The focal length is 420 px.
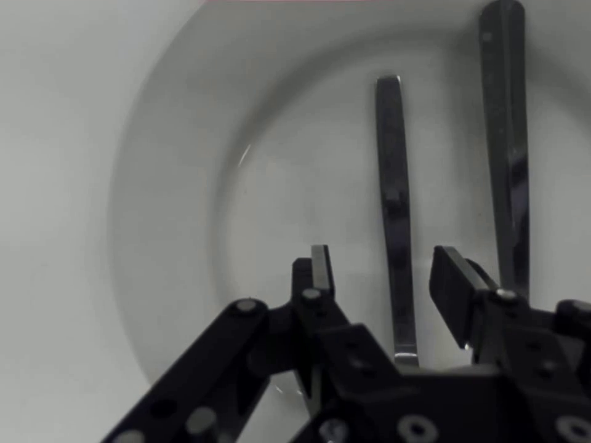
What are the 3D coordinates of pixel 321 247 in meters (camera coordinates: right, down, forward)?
(0.010, 0.010, 0.159)

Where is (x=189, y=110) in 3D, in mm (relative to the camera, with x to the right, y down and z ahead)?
(-44, -46, 175)

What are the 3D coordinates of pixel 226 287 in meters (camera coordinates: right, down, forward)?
(-0.031, 0.030, 0.193)

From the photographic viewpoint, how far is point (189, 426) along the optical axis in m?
0.078

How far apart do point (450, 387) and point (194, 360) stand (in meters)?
0.056

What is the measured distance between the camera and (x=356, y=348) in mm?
93

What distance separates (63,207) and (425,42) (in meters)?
0.182

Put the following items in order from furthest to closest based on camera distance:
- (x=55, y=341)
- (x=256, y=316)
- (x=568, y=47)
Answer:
(x=55, y=341) → (x=568, y=47) → (x=256, y=316)

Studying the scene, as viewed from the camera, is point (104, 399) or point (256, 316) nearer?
point (256, 316)

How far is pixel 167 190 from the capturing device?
182 millimetres

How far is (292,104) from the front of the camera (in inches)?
7.08

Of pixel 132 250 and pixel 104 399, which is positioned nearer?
pixel 132 250

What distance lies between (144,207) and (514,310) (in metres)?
0.144

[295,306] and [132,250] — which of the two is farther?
[132,250]

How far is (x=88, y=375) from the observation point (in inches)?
8.54

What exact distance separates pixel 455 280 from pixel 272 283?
8.3 centimetres

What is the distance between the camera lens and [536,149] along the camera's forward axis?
17.0 cm

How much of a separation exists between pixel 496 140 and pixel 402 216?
0.152 ft

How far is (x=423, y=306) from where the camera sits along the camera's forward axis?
185 millimetres

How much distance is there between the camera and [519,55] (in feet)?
0.510

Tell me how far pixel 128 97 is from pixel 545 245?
194 millimetres

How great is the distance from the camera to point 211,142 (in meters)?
0.180

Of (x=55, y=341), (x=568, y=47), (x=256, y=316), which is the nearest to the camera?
(x=256, y=316)
